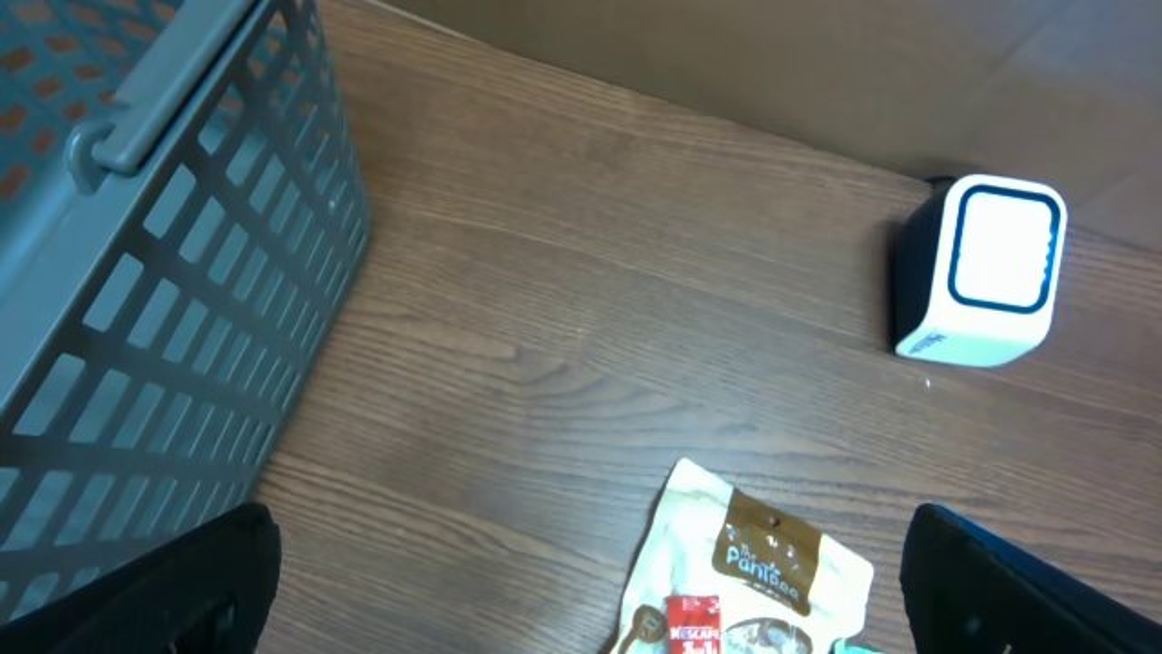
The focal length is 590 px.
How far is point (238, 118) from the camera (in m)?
0.224
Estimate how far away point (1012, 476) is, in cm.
43.7
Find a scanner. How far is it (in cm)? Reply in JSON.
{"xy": [990, 269], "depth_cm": 40.6}
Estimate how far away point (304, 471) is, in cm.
40.1
